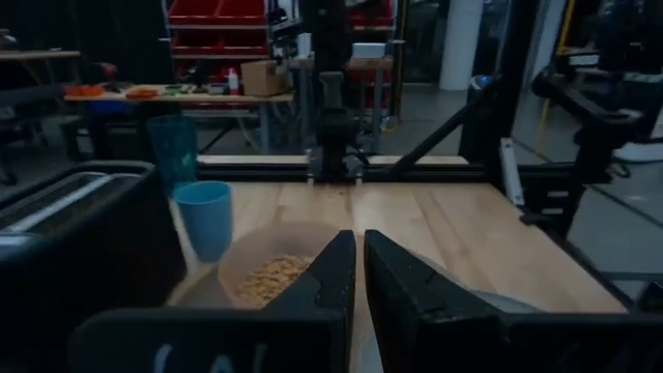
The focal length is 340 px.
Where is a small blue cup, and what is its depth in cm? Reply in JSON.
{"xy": [210, 224], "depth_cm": 46.6}
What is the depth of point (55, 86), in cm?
320.6
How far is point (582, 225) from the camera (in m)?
2.281
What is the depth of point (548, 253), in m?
0.521
